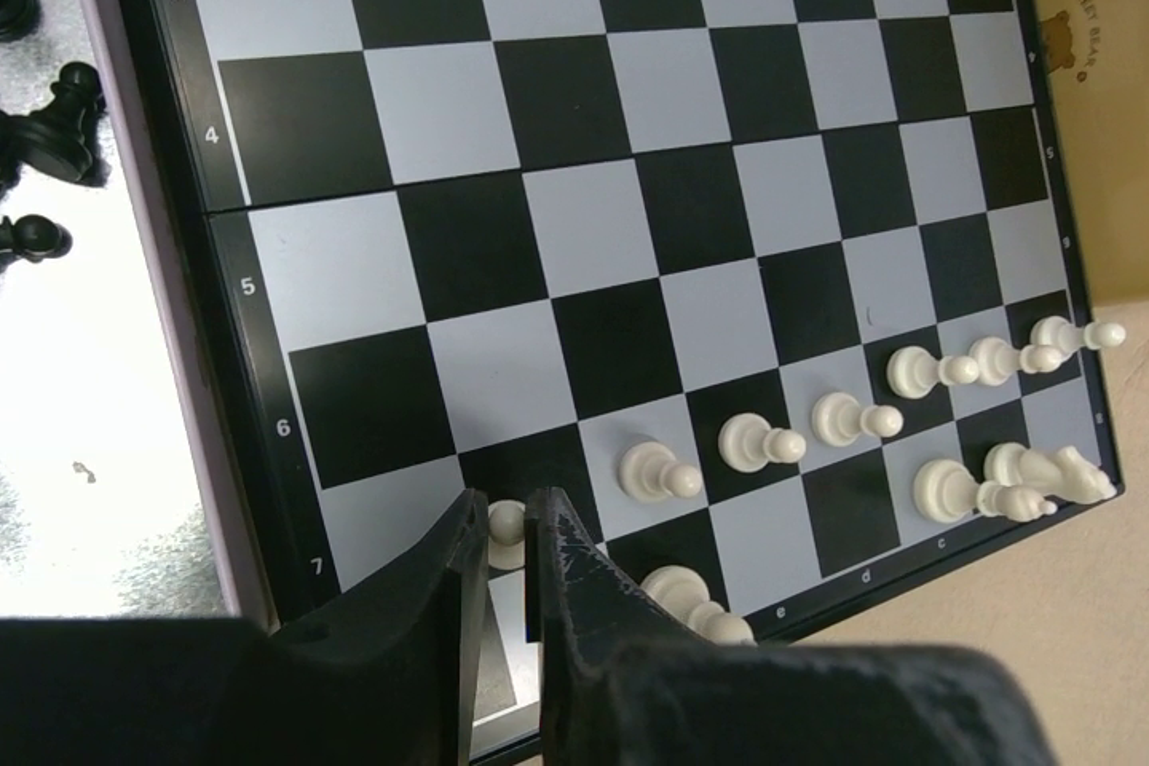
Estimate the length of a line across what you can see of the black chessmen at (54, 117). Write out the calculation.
Physical size ≈ 2.2 cm
Opposite edges: (47, 172), (61, 69)
Size in the image = √((61 − 47)² + (172 − 69)²) = 104 px
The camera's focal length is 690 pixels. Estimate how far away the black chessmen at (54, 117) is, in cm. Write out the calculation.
Depth = focal length × physical size / size in the image = 690 × 2.2 / 104 = 14.6 cm
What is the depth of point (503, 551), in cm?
16.4
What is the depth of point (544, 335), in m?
0.170
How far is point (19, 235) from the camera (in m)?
0.140
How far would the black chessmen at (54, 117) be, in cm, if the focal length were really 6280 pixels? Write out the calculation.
Depth = focal length × physical size / size in the image = 6280 × 2.2 / 104 = 132.8 cm
